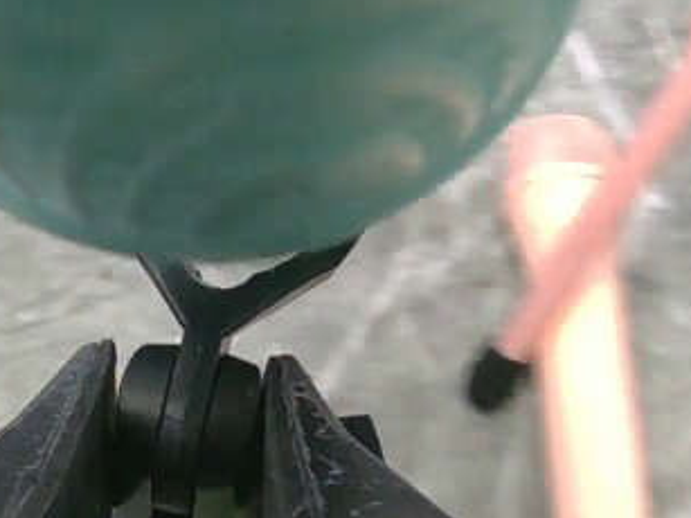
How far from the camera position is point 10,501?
0.278 feet

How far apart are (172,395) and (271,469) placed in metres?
0.02

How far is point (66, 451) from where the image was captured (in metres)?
0.10

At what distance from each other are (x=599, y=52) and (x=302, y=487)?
41.9 centimetres

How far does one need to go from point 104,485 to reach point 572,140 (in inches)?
12.10

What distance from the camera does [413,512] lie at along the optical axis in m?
0.09

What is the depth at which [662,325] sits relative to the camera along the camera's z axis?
1.342 ft

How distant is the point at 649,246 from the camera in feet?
1.40

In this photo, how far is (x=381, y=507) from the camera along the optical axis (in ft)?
0.29

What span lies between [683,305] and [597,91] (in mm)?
111

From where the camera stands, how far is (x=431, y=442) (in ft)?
1.25

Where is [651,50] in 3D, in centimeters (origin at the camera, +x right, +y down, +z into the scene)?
(14.3, -9.9, 47.8)

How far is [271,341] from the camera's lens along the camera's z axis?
1.301 feet

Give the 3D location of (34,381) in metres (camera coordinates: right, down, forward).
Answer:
(-0.126, 0.050, 0.383)

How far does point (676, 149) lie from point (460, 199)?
101 mm

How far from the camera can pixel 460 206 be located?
432 millimetres

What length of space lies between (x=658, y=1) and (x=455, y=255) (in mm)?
179

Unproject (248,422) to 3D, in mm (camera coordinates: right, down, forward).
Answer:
(-14, 23, 137)
